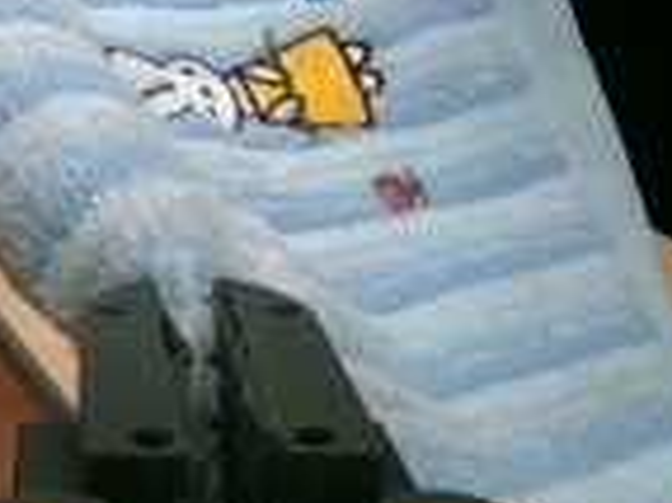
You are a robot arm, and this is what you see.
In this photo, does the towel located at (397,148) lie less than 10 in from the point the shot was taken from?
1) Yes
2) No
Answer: 1) Yes
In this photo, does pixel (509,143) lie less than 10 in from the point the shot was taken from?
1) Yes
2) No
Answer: 1) Yes
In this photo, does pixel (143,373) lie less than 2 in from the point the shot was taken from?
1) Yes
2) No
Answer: 2) No
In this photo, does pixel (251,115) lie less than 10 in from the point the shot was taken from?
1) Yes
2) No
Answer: 1) Yes
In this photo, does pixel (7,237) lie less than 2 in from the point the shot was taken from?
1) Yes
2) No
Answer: 2) No
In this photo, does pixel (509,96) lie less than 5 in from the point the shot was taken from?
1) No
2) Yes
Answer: 1) No
